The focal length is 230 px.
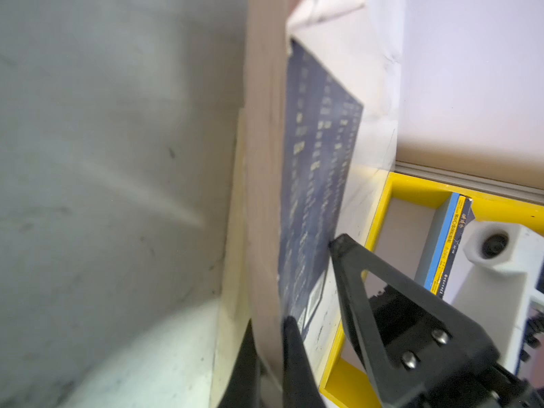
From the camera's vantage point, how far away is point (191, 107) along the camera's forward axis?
65 millimetres

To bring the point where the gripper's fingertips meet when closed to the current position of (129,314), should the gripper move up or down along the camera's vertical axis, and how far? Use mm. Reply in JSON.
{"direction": "up", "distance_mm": 19}

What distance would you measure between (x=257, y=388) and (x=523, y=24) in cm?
41.5

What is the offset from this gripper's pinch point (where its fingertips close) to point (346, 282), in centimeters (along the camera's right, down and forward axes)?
(4.6, -0.5, 4.7)

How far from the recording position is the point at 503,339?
13.5 centimetres

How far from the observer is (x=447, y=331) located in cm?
12.6

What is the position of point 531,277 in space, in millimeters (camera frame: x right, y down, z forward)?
(159, 42, 140)

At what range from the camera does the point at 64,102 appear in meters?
0.044

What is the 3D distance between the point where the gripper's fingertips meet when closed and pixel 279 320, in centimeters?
2.6

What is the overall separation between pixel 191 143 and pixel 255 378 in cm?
6.6

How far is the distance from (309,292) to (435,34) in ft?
1.173

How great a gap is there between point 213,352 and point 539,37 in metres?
0.439

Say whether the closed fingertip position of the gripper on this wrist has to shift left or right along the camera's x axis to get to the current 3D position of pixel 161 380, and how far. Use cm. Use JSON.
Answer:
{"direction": "left", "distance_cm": 4.2}

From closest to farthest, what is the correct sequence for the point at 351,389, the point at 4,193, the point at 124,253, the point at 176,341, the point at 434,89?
the point at 4,193, the point at 124,253, the point at 176,341, the point at 434,89, the point at 351,389

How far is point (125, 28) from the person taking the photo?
48 millimetres

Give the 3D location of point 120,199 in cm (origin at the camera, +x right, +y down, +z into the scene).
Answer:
(-3.8, -0.1, 5.7)

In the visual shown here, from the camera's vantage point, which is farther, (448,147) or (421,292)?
(448,147)

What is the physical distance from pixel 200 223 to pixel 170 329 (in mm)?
38

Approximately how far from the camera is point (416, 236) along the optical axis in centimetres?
68.0

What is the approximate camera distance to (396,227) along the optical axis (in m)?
0.709

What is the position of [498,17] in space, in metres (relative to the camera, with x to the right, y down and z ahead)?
(0.257, -0.197, 0.255)

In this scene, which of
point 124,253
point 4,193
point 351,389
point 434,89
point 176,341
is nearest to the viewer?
point 4,193

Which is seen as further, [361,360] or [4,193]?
[361,360]

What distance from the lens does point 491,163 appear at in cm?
53.2

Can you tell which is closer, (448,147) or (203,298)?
(203,298)

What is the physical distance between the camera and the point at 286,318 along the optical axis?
9.0 centimetres

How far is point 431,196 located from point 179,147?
26.03 inches
